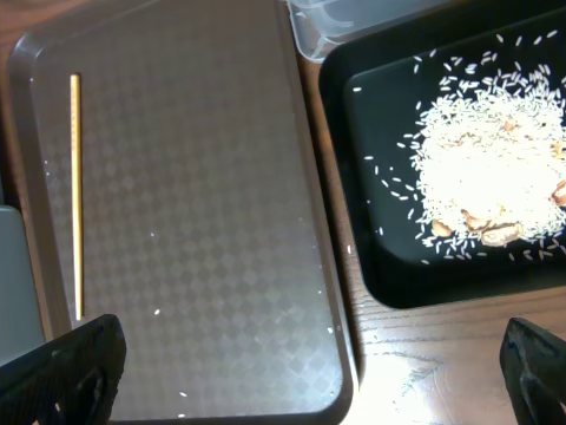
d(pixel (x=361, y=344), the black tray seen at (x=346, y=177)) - 0.133 metres
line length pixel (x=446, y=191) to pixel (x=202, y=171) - 0.204 metres
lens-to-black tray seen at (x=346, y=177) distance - 0.292 metres
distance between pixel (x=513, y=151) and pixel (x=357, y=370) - 0.203 metres
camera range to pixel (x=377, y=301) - 0.281 metres
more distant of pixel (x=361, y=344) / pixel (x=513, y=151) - Pixel (x=361, y=344)
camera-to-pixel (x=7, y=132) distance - 0.415 metres
